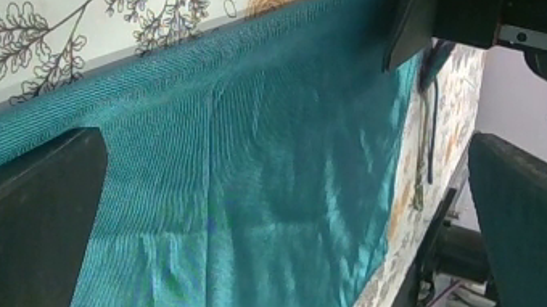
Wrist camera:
1. sideways move needed to align with the napkin at (237, 209)? Roughly is fine. Don't use digits.
eighteen millimetres left
2. how far till the fingertips are even with the napkin at (237, 209)
Roughly is fine. Don't use digits.
twenty-eight millimetres
